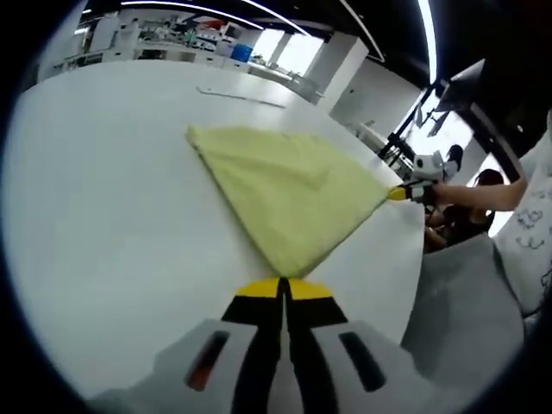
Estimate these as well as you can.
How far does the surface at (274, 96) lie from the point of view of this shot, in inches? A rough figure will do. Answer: 24 in
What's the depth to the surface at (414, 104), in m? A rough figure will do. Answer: 3.20 m
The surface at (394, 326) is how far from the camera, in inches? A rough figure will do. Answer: 6 in
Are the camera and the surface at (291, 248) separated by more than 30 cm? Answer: No
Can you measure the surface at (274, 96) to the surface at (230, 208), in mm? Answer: 617 mm
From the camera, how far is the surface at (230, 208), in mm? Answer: 164 mm
